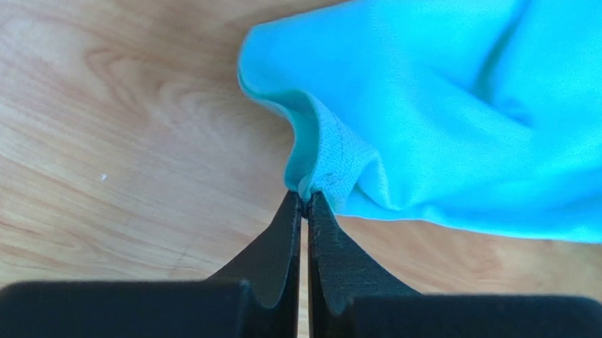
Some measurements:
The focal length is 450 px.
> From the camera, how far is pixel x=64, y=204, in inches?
8.0 in
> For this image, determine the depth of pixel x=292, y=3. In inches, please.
8.3 in
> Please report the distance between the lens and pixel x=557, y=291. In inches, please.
16.6 in
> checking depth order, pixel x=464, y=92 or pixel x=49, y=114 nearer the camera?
Pixel x=49, y=114
